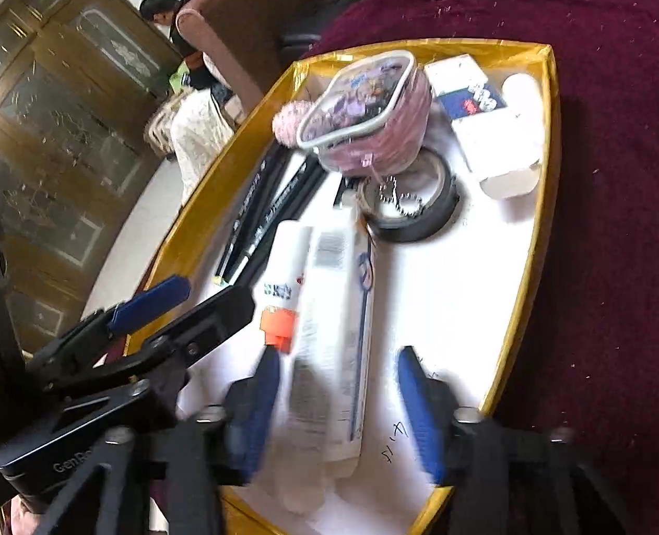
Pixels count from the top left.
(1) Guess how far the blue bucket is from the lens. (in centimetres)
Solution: Not in this picture.
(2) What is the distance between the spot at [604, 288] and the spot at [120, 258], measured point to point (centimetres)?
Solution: 283.2 centimeters.
